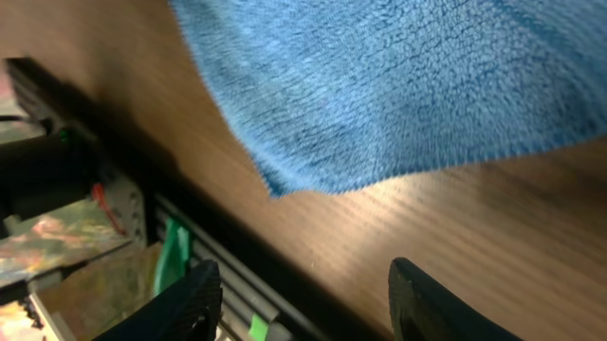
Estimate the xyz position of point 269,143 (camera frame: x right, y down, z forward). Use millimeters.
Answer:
(-15, -13, 154)

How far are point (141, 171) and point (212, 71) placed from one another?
0.382 feet

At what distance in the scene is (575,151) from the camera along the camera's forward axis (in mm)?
91

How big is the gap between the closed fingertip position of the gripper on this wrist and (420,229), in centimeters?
6.3

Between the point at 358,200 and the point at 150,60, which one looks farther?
the point at 150,60

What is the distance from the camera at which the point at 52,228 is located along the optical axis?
247mm

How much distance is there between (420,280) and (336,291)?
0.106 m

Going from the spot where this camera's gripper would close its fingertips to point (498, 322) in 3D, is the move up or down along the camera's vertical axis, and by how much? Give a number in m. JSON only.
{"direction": "down", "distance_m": 0.027}

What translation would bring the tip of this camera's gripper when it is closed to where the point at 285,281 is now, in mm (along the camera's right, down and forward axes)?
(-9, 34, 91)

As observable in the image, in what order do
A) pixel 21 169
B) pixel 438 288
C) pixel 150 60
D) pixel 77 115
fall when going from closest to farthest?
pixel 438 288 → pixel 150 60 → pixel 21 169 → pixel 77 115

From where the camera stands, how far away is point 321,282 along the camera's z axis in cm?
17.9

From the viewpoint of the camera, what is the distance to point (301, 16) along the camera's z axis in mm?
129

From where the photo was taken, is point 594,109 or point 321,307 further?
point 321,307

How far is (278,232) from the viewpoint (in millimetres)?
187

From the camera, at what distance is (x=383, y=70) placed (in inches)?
4.54

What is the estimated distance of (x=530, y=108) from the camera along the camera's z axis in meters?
0.092

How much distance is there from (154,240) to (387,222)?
0.634 feet

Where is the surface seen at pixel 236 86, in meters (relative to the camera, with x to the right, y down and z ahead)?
(-0.034, -0.043, 0.161)

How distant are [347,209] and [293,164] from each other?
34 millimetres

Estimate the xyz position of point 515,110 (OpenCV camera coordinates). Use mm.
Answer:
(67, -18, 95)

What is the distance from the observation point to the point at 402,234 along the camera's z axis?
0.136 meters

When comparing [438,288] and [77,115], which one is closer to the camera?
[438,288]

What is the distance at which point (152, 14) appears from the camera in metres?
0.191

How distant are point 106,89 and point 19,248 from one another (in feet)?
0.476

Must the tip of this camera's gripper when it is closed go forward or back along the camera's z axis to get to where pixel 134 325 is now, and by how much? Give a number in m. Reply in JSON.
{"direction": "back", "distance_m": 0.037}

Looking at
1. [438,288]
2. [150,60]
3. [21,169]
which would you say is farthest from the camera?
[21,169]

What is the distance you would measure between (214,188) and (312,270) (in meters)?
0.087
